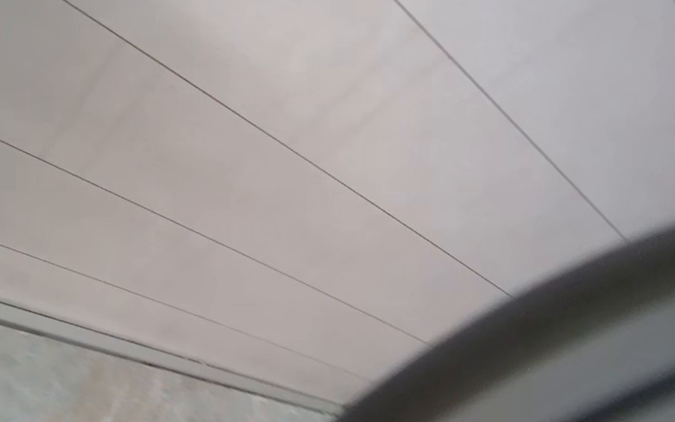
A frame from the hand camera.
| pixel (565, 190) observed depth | 649 mm |
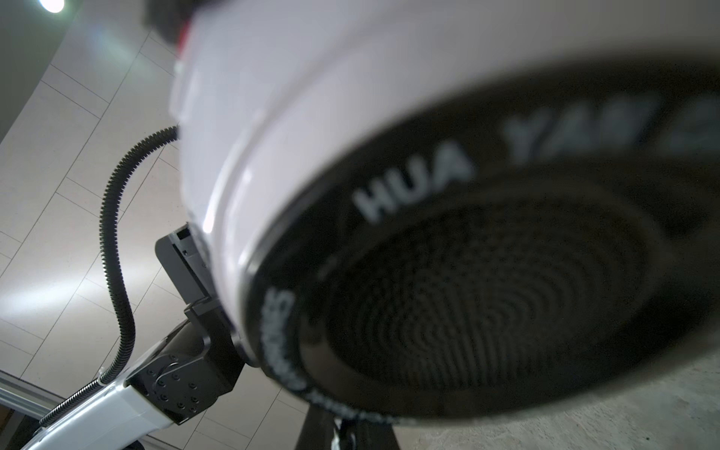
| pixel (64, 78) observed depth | 563 mm |
